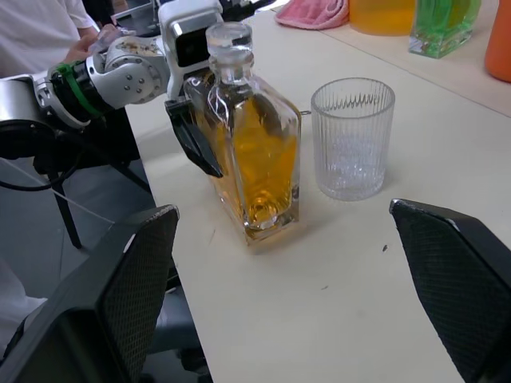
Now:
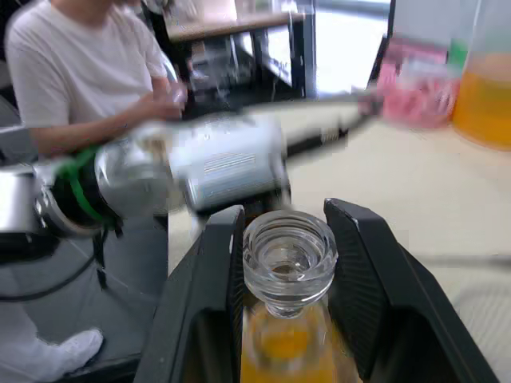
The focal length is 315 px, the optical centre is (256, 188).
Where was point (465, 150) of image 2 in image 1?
[357, 37]
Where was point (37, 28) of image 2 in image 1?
out of view
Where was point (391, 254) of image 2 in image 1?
on the gripper
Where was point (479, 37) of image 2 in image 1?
out of view
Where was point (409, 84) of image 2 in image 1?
out of view
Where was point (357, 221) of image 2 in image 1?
on the gripper
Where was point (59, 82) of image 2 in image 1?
out of view
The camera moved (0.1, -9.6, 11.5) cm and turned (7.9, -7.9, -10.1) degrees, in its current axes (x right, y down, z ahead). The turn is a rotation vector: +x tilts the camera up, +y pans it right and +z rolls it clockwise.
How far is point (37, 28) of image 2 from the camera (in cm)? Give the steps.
Match in image 1: out of view, so can't triangulate
Estimated depth ≈ 74.4 cm
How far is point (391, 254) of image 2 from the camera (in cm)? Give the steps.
Match in image 1: it moves with the camera, so can't triangulate
Estimated depth ≈ 6.6 cm
